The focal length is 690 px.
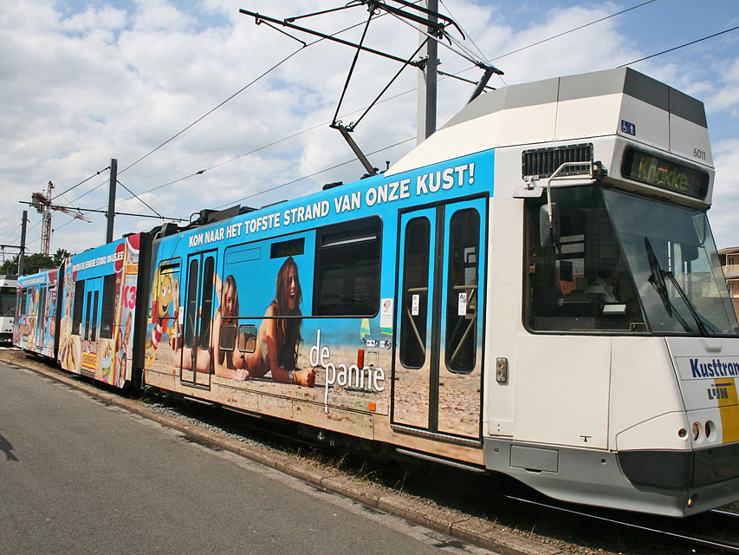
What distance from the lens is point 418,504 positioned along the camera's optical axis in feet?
20.2

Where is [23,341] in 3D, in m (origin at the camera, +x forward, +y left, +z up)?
(24.53, 12.24, -2.25)

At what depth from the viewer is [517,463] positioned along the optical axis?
5.23 m

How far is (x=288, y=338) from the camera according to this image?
8067 millimetres

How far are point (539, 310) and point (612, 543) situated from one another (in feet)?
6.12

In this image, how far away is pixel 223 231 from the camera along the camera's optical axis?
1010cm

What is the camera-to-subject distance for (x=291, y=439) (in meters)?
9.26

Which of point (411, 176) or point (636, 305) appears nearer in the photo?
point (636, 305)

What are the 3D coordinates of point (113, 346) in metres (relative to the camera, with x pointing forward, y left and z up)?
(14.34, 5.32, -1.43)

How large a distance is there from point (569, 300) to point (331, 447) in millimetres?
4447

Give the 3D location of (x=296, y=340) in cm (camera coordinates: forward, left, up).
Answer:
(790, 84, -72)

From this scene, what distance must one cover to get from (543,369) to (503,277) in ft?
2.60

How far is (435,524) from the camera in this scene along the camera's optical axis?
222 inches

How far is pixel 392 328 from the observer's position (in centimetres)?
642

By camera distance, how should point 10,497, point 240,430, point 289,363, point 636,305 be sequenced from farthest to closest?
point 240,430
point 289,363
point 10,497
point 636,305

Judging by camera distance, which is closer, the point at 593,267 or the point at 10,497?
the point at 593,267

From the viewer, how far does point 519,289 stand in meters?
5.37

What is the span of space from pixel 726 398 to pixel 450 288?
2294 millimetres

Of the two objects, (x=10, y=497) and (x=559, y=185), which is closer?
(x=559, y=185)

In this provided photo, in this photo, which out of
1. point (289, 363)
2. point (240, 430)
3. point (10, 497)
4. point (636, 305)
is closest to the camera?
point (636, 305)

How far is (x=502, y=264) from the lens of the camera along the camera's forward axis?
547cm

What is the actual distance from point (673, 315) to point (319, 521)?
333cm

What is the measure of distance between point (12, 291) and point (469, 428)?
108ft
